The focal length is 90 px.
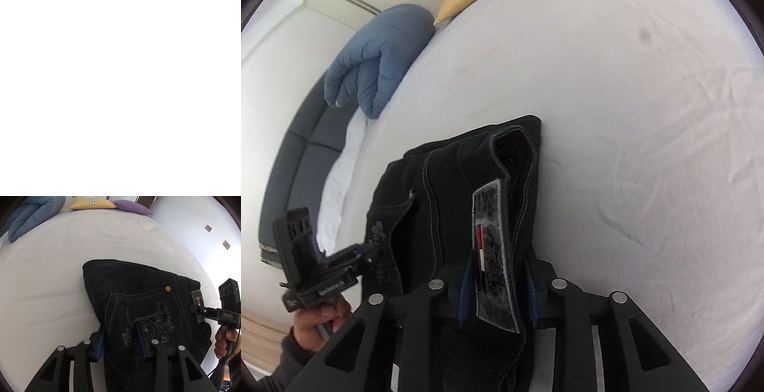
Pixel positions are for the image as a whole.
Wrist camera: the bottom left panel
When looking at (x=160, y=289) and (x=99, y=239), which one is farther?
(x=99, y=239)

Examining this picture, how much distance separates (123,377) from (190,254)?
636 mm

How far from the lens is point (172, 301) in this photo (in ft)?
0.457

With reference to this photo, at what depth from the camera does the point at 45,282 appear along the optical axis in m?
0.135

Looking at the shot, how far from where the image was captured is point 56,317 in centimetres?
12.0

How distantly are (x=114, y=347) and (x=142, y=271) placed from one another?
0.411 ft

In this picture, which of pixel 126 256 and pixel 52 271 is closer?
pixel 52 271

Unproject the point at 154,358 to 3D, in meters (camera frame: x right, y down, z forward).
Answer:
(0.026, 0.046, 0.057)

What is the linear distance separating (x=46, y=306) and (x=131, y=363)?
0.157 m

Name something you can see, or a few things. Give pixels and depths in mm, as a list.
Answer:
- black jeans (135, 289): 136 mm

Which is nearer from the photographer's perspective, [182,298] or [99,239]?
[182,298]

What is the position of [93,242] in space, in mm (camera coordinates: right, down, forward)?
(-77, -157, 215)

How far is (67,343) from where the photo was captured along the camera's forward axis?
11.0 centimetres

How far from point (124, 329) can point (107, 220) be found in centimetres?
45.6

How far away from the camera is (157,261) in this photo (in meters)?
0.244

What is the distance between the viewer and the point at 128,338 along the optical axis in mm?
96

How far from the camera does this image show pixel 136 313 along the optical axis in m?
0.123

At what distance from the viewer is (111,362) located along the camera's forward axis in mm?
83
